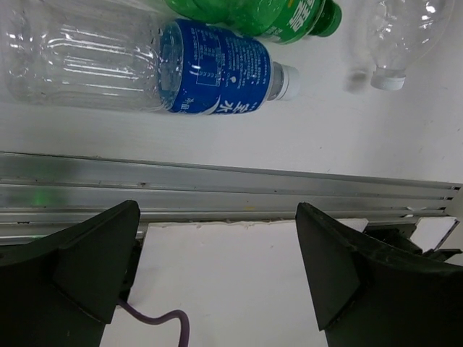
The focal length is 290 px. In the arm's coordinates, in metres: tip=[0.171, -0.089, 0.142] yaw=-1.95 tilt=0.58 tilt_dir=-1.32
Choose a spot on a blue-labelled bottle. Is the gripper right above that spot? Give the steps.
Blue-labelled bottle: at (82, 53)
Where the gripper would land: (150, 125)
Error right in the image ≈ -0.041 m
Error up in the image ≈ 0.063 m
Image right, in the arm's axes = (cos(yaw), sin(yaw)) = (cos(-1.95), sin(-1.95)) = (-0.370, -0.929)
Image up, in the arm's axes = (-sin(yaw), cos(yaw)) = (0.929, -0.370)
Move = error right × image right + error up × image up = -0.041 × (-0.370, -0.929) + 0.063 × (0.929, -0.370) = (0.074, 0.015) m
Target = tip + move = (0.171, -0.089) + (0.074, 0.015) = (0.245, -0.074) m
Distance to move = √(0.074² + 0.015²) = 0.076 m
Lined up (within 0.02 m)? 0.076 ≥ 0.02, so no
